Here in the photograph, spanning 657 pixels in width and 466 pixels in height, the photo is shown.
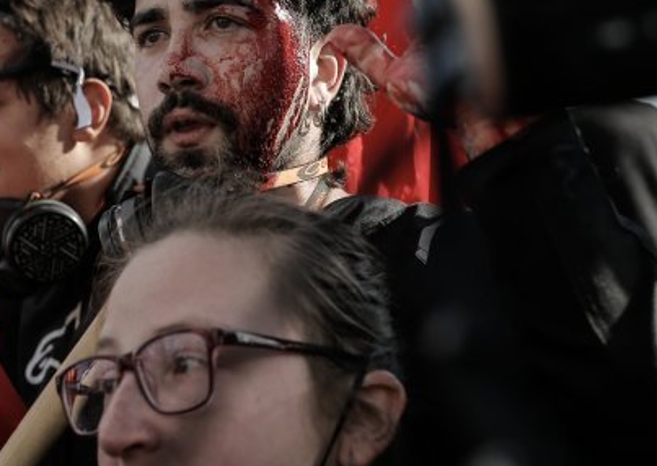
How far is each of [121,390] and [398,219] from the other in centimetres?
54

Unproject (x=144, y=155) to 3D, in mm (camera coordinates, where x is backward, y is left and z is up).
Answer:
(-2862, 419, 176)

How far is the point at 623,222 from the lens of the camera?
4.45 ft

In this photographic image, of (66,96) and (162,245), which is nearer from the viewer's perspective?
(162,245)

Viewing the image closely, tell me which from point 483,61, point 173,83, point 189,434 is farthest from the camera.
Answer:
point 173,83

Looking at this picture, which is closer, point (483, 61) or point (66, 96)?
point (483, 61)

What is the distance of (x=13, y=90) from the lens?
2.80 m

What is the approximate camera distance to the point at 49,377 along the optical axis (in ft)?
7.40

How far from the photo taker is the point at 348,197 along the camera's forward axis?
1.87 metres

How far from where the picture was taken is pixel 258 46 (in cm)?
219

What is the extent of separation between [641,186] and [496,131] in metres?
0.36

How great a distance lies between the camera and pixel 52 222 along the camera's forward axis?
2.47m

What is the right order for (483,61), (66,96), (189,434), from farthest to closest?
(66,96), (189,434), (483,61)

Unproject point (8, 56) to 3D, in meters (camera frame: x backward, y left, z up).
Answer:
(-2.80, 0.72, 0.40)

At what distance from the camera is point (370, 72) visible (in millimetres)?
1477

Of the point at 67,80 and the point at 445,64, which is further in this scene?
the point at 67,80

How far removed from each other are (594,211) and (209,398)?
0.48m

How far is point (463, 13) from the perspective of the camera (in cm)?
60

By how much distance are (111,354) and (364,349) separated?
0.32 m

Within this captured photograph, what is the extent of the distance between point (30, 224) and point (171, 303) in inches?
40.1

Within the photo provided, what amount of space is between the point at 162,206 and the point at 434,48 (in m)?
1.19

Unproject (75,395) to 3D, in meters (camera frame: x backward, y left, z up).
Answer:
(-1.57, 0.32, -0.20)

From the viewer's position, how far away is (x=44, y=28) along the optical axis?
285 cm
